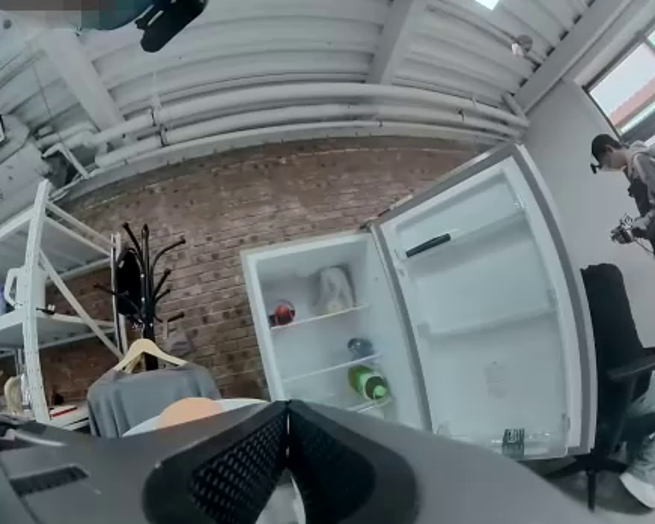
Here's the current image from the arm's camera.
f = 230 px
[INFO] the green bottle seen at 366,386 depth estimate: 79.0 cm
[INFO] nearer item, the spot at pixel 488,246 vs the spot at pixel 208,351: the spot at pixel 488,246
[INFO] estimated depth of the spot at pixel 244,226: 133.0 cm
